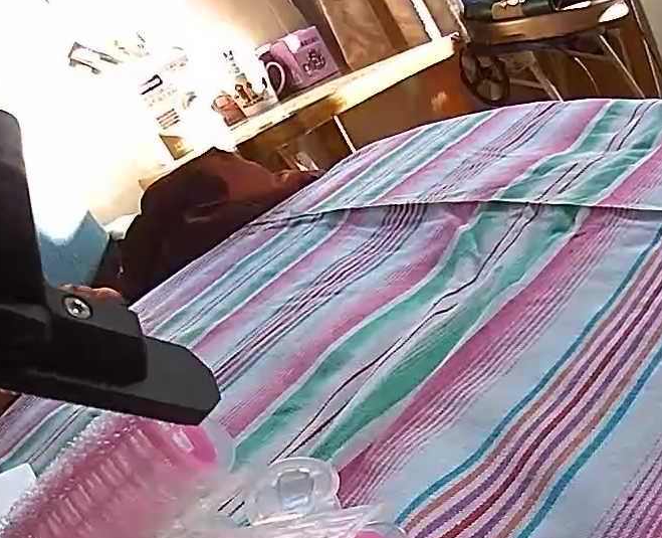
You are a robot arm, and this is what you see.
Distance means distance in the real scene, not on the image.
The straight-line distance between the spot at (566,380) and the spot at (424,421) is 0.047 m.
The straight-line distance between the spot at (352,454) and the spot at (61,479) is 0.093 m.
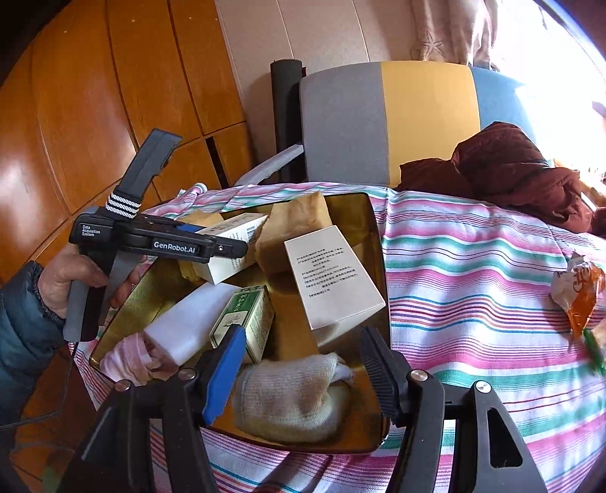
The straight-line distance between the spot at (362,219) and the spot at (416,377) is 0.247 m.
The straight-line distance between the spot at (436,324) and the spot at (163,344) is 0.237 m.
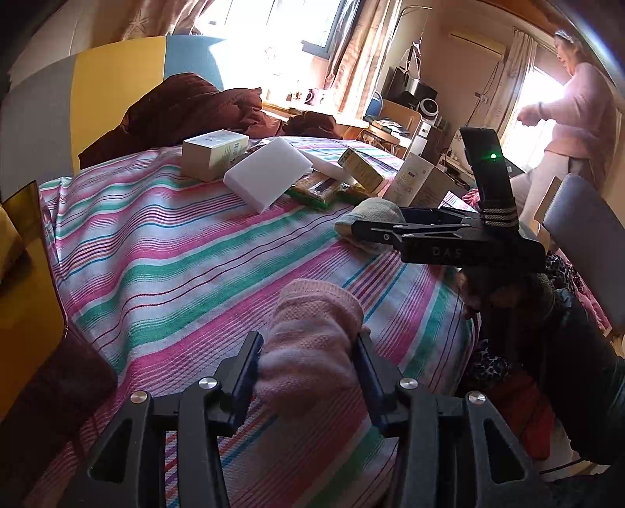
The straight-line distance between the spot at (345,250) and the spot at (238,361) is 0.172 m.
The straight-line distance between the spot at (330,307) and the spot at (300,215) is 0.183 m.
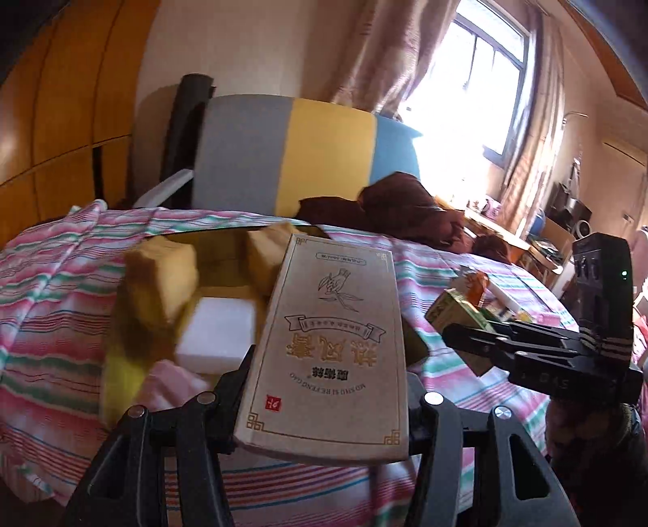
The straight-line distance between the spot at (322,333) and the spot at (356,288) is 0.026 m.
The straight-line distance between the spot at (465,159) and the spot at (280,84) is 1.126 m.
